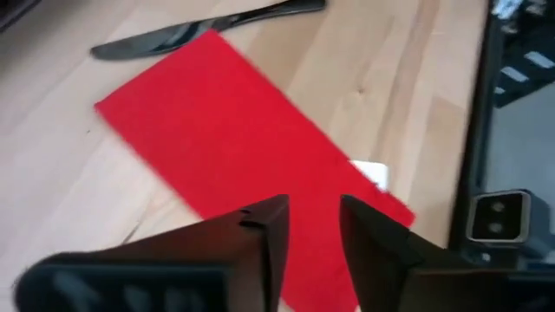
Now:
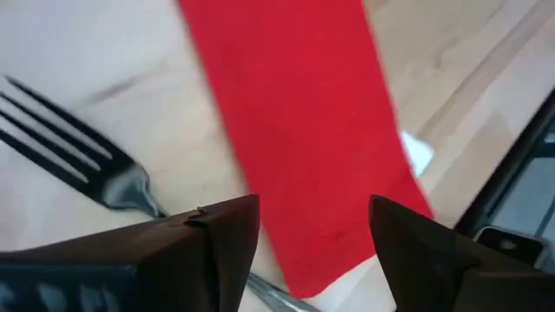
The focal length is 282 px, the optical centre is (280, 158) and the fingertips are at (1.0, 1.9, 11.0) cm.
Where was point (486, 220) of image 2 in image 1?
[477, 189]
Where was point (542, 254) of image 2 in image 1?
[523, 205]
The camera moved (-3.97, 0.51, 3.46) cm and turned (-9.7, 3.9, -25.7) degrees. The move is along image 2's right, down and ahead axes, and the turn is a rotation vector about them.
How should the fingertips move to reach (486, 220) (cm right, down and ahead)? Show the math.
Same point in image 1: (477, 189)
Lens distortion: small
Corrected for the turn = (477, 189) rotated by (9.7, -3.9, 25.7) degrees = (425, 215)
Parallax in x = 425 - 486 = -61 px
Pixels from centre = 425 - 280 = 145 px
Depth = (focal length * move right - pixels from centre * move ahead) / parallax = (282 * (-3.97) - 145 * 3.46) / (-61) = (-1119.54 - 501.7) / (-61) = -1621.24 / (-61) = 26.6 cm
Right of the camera: about 19.7 cm
Down from the camera: about 5.9 cm
Offset = (right, down, depth) - fingertips = (19.7, 5.9, 26.6) - (1.0, 1.9, 11.0) = (18.7, 4.0, 15.6) cm
Between the fingers? no
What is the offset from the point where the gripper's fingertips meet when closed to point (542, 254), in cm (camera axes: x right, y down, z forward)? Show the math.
Same point in image 1: (523, 205)
Lens distortion: small
Corrected for the turn = (523, 205) rotated by (9.7, -3.9, 25.7) degrees = (453, 245)
Parallax in x = 453 - 542 = -89 px
Pixels from centre = 453 - 280 = 173 px
Depth = (focal length * move right - pixels from centre * move ahead) / parallax = (282 * (-3.97) - 173 * 3.46) / (-89) = (-1119.54 - 598.58) / (-89) = -1718.12 / (-89) = 19.3 cm
Right of the camera: about 18.2 cm
Down from the camera: about 6.6 cm
Offset = (right, down, depth) - fingertips = (18.2, 6.6, 19.3) - (1.0, 1.9, 11.0) = (17.2, 4.7, 8.3) cm
Between the fingers? no
